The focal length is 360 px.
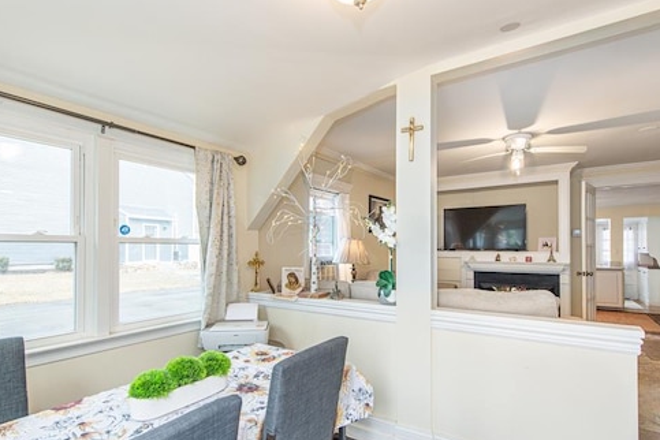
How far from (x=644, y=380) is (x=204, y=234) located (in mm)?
4219

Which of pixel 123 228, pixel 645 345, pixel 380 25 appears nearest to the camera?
pixel 380 25

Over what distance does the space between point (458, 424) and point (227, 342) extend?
1613 mm

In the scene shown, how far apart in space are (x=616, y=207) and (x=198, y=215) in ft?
31.6

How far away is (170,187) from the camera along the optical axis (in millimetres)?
2814

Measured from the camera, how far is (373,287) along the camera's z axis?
2684 mm

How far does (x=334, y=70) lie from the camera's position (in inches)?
84.0

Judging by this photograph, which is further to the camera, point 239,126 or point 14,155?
point 239,126

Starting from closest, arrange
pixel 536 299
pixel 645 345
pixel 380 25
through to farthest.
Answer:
pixel 380 25
pixel 536 299
pixel 645 345

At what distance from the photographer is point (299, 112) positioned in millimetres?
2723

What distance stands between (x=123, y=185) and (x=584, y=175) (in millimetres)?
5953

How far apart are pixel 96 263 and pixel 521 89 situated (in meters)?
3.11

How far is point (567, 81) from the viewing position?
249cm

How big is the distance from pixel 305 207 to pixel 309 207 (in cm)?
5

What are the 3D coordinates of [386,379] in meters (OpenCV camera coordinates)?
(0.35, 1.02, 2.28)

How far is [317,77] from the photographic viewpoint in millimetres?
2200

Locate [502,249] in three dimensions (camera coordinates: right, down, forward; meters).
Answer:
(2.61, 0.46, 5.55)

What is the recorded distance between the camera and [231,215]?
302 cm

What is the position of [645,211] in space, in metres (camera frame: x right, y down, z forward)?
(7.05, -0.18, 8.28)

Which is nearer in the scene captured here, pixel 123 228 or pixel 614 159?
pixel 123 228

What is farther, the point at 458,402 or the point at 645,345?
the point at 645,345

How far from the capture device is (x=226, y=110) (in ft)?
8.46

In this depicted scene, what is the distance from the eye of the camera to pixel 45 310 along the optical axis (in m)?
2.07
